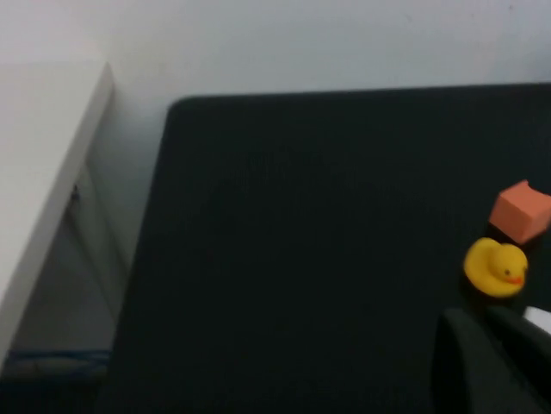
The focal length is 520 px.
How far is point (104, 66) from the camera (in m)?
0.692
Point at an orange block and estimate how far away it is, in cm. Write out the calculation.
Pixel: (521, 213)
Opposite edges: (507, 235), (536, 190)
Apparent span = sqrt((536 - 507)^2 + (235 - 190)^2) = 54 px
Actual span ≈ 5.1 cm
Distance = focal length * actual span / apparent span = 520 * 5.1 / 54 = 49.1 cm
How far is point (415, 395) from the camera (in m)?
0.397
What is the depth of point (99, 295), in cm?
104.3
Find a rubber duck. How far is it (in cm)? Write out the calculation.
Pixel: (494, 266)
Opposite edges: (465, 260), (524, 276)
Apparent span = sqrt((524 - 465)^2 + (276 - 260)^2) = 61 px
Actual span ≈ 5.2 cm
Distance = focal length * actual span / apparent span = 520 * 5.2 / 61 = 44.3 cm
